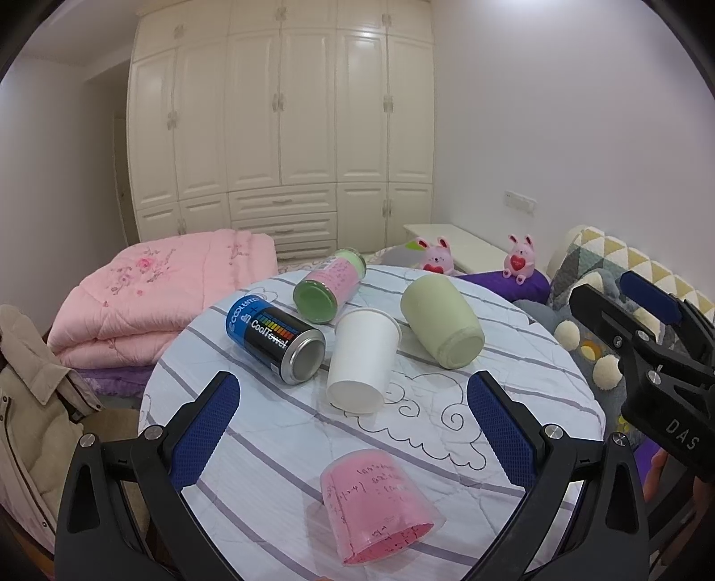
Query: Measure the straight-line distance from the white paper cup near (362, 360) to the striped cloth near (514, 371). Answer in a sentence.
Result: The vector from the white paper cup near (362, 360) to the striped cloth near (514, 371) has a length of 19.1 cm.
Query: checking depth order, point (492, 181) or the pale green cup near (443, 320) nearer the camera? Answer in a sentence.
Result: When point (492, 181) and the pale green cup near (443, 320) are compared by distance to the camera, the closer is the pale green cup near (443, 320).
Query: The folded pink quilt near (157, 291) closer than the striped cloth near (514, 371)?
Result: No
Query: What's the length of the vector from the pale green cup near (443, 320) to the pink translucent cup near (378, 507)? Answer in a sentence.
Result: The real-world distance between the pale green cup near (443, 320) and the pink translucent cup near (378, 507) is approximately 20.8 cm.
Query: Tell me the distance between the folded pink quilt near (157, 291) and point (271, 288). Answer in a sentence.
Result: The direct distance between the folded pink quilt near (157, 291) and point (271, 288) works out to 59.9 cm.
